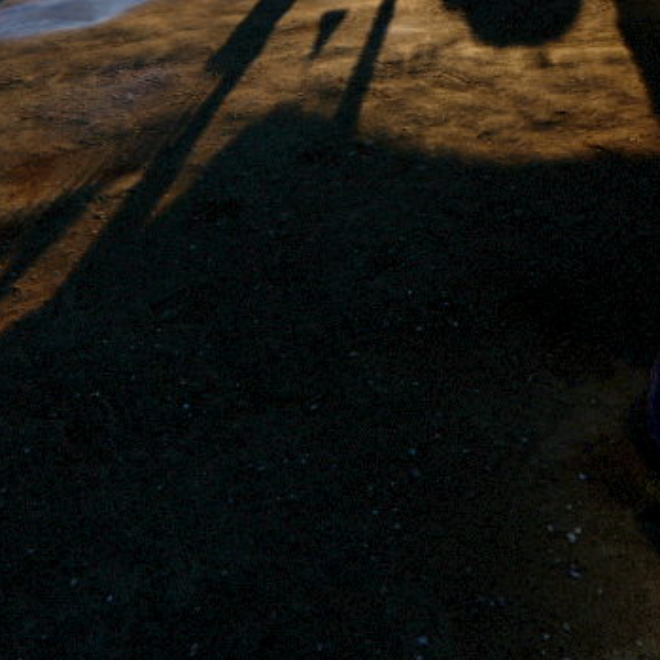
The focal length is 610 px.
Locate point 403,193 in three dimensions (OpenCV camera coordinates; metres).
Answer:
(0.82, -1.55, 7.06)

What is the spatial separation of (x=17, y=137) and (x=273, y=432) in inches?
291

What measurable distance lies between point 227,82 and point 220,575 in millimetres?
8432

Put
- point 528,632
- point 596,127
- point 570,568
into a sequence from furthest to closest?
point 596,127 → point 570,568 → point 528,632

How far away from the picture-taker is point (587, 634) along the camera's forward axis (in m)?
3.45

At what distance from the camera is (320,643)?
3537 millimetres

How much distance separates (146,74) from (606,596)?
10.4 metres

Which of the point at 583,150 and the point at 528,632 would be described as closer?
the point at 528,632

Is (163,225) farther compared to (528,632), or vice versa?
(163,225)

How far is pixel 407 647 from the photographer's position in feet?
11.4

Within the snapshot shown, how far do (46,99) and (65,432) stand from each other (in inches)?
301

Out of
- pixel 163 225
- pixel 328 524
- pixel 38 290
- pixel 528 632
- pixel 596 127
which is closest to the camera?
pixel 528 632

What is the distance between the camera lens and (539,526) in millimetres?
3940

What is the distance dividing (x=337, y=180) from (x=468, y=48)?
14.4ft

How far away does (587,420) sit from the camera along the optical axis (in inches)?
176

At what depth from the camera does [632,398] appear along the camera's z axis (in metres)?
4.56

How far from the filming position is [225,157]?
810 cm

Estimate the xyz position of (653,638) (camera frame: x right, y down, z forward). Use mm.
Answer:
(1767, 1703, 3383)

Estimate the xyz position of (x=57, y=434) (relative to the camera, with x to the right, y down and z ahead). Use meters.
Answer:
(-2.29, 0.88, 4.93)

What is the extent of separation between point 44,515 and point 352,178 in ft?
16.6

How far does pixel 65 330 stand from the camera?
5815 mm

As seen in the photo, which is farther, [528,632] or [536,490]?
[536,490]

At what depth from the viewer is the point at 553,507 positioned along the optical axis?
401cm
